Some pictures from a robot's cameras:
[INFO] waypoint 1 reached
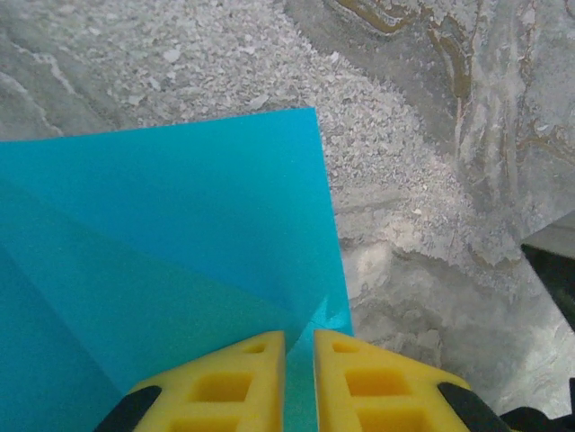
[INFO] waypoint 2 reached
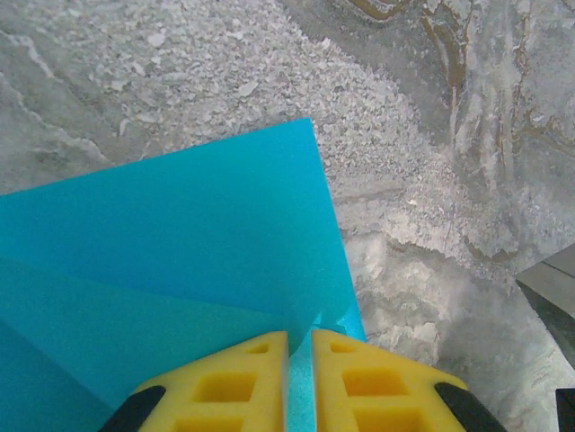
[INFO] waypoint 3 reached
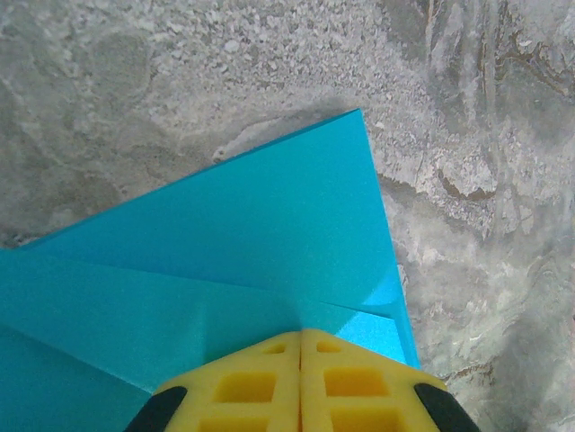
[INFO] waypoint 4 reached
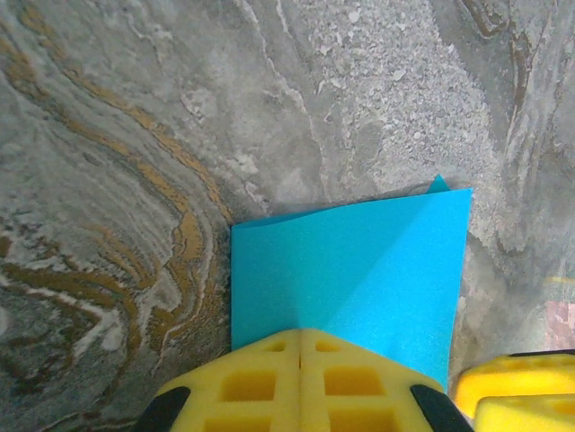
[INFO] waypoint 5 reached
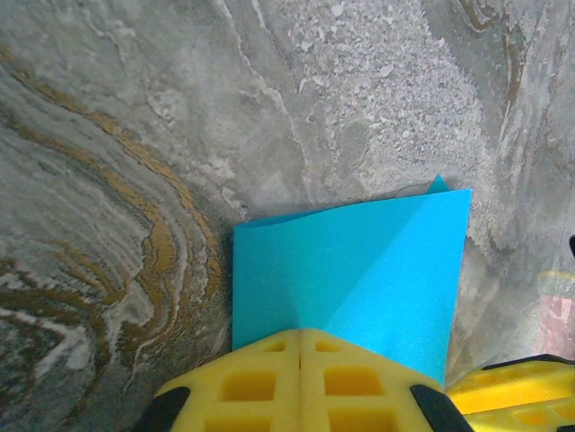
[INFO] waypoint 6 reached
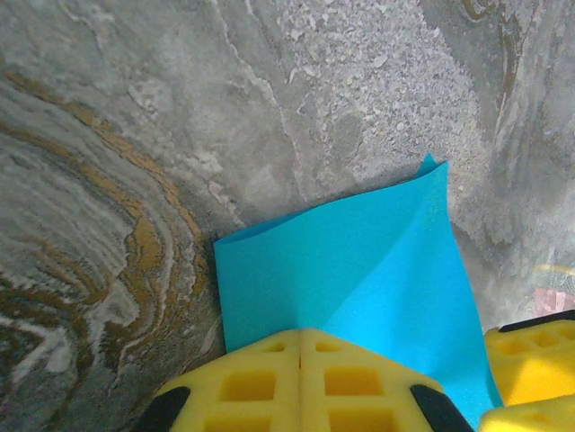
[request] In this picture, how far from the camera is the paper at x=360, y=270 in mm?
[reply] Looks like 102 mm.
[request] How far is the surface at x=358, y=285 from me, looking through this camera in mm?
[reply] The camera is 103 mm from the surface at x=358, y=285.
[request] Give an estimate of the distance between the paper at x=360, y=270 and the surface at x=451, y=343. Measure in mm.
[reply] Roughly 59 mm.
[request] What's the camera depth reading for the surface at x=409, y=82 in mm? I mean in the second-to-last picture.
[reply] 106 mm, roughly.
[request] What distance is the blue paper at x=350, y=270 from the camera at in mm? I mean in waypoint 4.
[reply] Approximately 100 mm.
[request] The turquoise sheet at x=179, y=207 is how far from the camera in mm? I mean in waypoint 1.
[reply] It's about 80 mm away.
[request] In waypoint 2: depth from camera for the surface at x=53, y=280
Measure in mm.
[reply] I'd estimate 66 mm.
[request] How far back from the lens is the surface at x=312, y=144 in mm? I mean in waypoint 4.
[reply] The camera is 88 mm from the surface at x=312, y=144.
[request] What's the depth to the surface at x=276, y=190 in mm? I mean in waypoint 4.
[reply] Estimated at 83 mm.
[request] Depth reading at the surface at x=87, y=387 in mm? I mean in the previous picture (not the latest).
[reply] I'd say 64 mm.
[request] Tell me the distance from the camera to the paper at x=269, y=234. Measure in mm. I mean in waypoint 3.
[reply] I'd say 85 mm.
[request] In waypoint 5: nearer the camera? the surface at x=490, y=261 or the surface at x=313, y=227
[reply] Closer: the surface at x=313, y=227
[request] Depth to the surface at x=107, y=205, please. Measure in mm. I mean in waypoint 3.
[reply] That's 66 mm.
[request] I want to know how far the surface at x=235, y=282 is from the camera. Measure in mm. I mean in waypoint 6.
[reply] Maybe 77 mm.
